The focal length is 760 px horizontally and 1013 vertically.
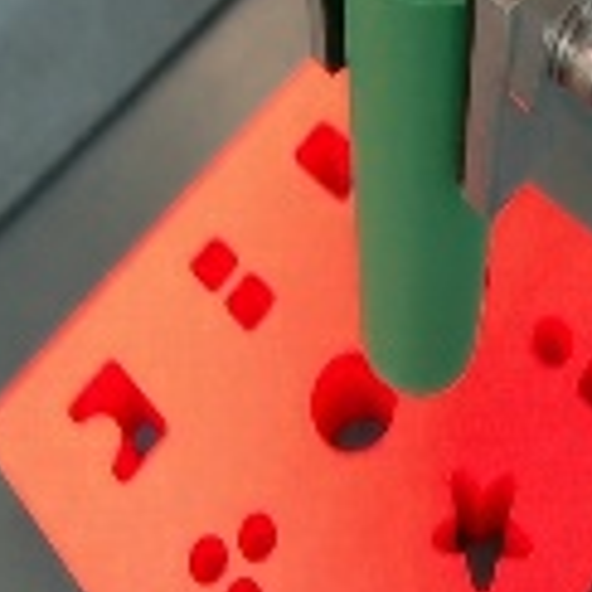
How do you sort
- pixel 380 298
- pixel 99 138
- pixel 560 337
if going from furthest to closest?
pixel 99 138 > pixel 560 337 > pixel 380 298

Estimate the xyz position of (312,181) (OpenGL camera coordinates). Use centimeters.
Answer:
(0.9, 4.2, -36.8)

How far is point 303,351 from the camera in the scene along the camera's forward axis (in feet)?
1.088

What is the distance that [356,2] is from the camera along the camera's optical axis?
0.119m

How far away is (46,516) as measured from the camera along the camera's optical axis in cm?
32.0

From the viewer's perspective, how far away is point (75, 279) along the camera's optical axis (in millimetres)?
428

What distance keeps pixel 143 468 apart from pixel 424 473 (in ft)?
0.377

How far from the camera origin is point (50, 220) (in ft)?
1.468

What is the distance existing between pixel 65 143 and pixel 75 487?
0.193 metres

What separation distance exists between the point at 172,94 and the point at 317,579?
0.265m

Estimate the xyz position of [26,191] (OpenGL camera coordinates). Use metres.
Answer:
(-0.154, 0.046, -0.455)

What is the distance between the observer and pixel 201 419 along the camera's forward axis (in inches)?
12.84

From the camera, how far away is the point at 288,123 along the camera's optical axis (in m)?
0.386

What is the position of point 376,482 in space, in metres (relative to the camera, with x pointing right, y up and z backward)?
(0.032, -0.056, -0.303)

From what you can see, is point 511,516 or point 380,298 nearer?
point 380,298

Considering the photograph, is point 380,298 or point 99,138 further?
point 99,138

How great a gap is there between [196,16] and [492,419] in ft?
0.962

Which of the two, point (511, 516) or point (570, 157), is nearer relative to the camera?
point (511, 516)

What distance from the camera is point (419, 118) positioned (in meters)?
0.127

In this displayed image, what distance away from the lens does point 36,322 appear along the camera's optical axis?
42.0 centimetres

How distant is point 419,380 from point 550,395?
14.1 centimetres

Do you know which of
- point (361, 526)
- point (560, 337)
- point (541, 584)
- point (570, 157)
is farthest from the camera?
point (570, 157)

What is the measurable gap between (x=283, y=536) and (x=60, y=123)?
0.255 metres
